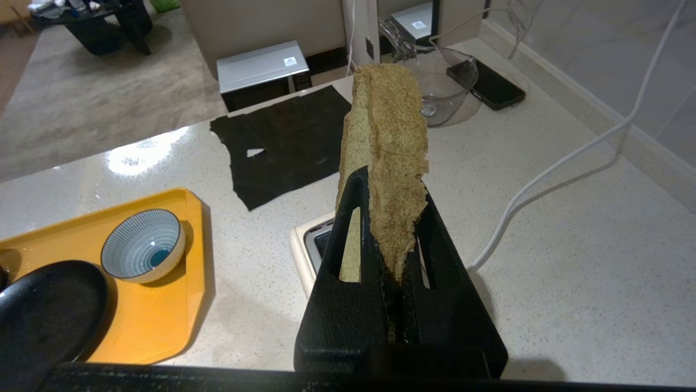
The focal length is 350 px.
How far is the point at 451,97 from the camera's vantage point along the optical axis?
0.602m

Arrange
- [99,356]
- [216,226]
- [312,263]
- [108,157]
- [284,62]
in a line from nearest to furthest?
[312,263], [99,356], [216,226], [108,157], [284,62]

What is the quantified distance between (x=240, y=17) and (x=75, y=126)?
1.356 m

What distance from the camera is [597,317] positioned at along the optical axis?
0.426 metres

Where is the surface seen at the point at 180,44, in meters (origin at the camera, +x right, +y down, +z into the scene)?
(-1.327, -1.197, 2.782)

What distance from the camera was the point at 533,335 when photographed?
16.67 inches

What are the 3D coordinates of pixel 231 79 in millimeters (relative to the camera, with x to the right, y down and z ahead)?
(-626, -623, 1886)

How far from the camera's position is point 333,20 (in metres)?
2.062

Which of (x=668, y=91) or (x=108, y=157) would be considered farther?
(x=108, y=157)

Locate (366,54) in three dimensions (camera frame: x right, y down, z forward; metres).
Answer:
(0.103, -0.767, 1.907)

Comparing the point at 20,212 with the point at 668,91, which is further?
the point at 20,212

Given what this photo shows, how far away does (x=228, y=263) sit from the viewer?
53.9 centimetres

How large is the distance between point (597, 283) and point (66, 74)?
3.554m

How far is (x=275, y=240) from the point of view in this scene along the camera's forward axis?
1.819ft

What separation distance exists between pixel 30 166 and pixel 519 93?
261.0 centimetres

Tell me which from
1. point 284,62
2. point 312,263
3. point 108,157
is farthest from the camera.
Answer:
point 284,62

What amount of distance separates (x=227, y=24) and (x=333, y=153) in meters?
1.605

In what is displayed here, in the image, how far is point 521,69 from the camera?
73.2 centimetres

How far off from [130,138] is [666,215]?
7.926ft

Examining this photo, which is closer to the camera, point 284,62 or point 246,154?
point 246,154

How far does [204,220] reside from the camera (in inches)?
23.52

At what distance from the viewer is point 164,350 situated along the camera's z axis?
0.467 m

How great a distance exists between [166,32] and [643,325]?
351.5 cm
